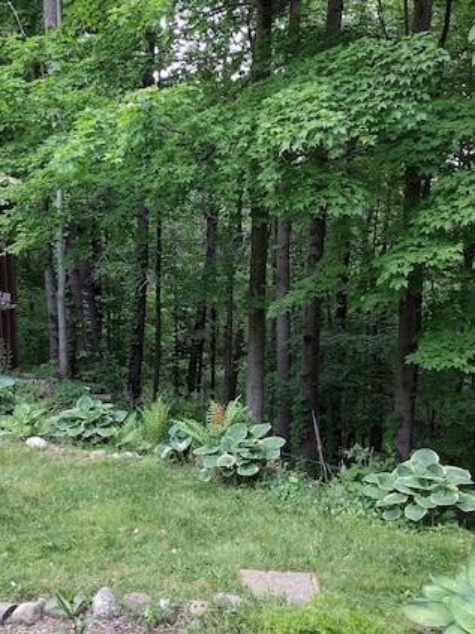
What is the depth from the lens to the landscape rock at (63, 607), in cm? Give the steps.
Opposite edges: (44, 604), (87, 608)
Real span across the line of sight ~ 20.5 cm
Span in the image = sqrt((87 - 44)**2 + (608 - 604)**2) = 43 px
Focal length ~ 620 px
Distance from the camera = focal length * real span / span in the image = 620 * 20.5 / 43 = 295.6 cm
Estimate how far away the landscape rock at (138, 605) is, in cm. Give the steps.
Opposite edges: (121, 602), (151, 602)
Real span across the line of sight ~ 14.7 cm
Span in the image = 151 - 121 = 30 px
Distance from the camera = focal length * real span / span in the image = 620 * 14.7 / 30 = 303.8 cm
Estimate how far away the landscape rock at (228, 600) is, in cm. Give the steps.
Opposite edges: (212, 596), (242, 602)
Real span across the line of sight ~ 14.6 cm
Span in the image = sqrt((242 - 212)**2 + (602 - 596)**2) = 31 px
Distance from the camera = focal length * real span / span in the image = 620 * 14.6 / 31 = 292.0 cm
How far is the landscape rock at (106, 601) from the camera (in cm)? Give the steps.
Opposite edges: (105, 586), (105, 619)
Real span across the line of sight ~ 15.4 cm
Span in the image = 619 - 586 = 33 px
Distance from the camera = focal length * real span / span in the image = 620 * 15.4 / 33 = 289.3 cm
